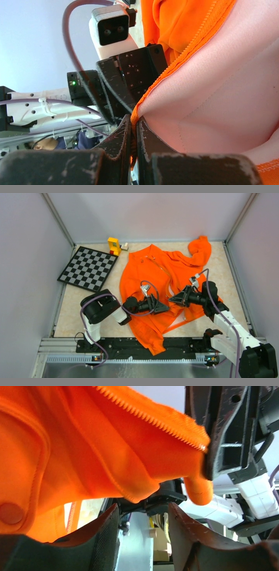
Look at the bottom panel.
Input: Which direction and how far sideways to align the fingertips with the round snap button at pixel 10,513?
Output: left: 0.094 m
